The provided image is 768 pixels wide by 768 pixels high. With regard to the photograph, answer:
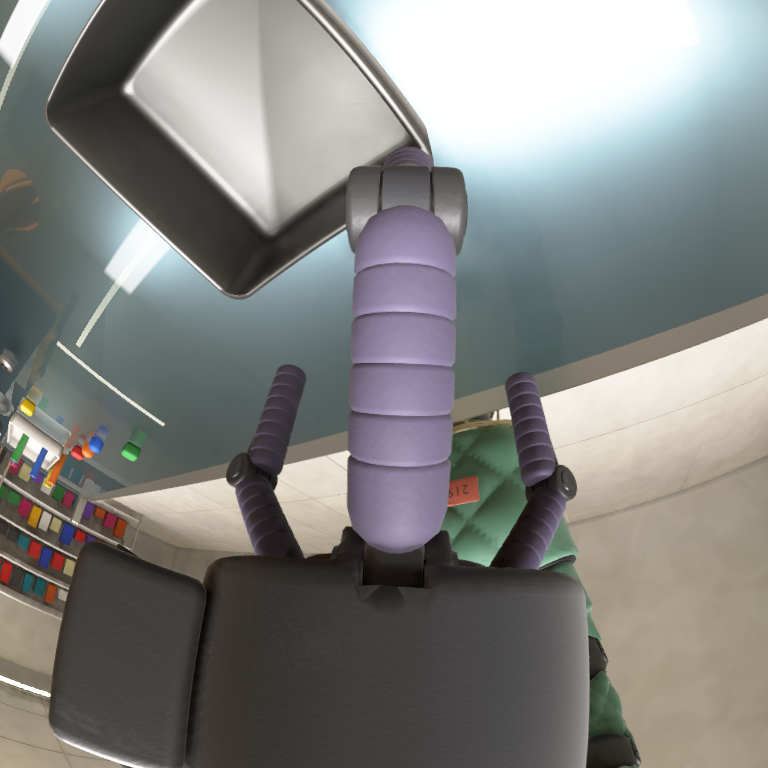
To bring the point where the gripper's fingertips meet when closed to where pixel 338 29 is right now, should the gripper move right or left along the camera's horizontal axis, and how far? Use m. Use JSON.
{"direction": "left", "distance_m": 0.021}

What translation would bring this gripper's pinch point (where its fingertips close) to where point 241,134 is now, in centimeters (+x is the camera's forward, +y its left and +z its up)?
(-0.4, 7.3, 9.1)

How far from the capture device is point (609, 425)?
1.729 metres

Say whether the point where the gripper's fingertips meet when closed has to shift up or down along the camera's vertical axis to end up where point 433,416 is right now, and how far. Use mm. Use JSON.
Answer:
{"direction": "down", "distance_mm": 26}

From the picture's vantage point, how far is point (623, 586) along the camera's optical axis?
2.365 meters

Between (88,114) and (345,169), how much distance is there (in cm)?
12.4

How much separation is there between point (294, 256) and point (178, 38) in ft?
0.409

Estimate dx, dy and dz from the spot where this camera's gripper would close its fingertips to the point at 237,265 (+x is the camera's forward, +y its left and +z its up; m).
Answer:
(0.015, 0.074, 0.031)

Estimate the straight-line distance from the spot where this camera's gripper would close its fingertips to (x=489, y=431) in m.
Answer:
0.493

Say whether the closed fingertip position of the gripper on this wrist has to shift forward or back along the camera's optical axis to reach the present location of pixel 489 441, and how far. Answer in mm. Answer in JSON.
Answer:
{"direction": "forward", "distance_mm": 432}

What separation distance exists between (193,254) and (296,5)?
0.114 meters

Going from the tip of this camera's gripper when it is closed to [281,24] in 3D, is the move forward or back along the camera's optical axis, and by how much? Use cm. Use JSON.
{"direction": "back", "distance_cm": 4.3}

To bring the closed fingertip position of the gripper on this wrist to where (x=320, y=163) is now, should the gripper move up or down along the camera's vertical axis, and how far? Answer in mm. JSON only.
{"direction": "up", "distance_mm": 77}

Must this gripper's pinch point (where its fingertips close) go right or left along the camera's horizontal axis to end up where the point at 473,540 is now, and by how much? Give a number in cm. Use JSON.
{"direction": "right", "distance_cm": 12.2}

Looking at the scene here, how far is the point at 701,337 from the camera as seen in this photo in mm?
220

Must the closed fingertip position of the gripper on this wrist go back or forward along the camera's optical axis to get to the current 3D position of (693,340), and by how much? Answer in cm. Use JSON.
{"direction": "forward", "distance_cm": 9.3}

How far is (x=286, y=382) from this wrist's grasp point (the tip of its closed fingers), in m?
0.055

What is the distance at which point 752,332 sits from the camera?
1083 mm

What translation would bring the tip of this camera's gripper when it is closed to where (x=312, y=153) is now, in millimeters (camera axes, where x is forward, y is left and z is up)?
(5, 41, 81)

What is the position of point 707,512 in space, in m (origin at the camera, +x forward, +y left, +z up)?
(2.223, -3.025, -1.201)
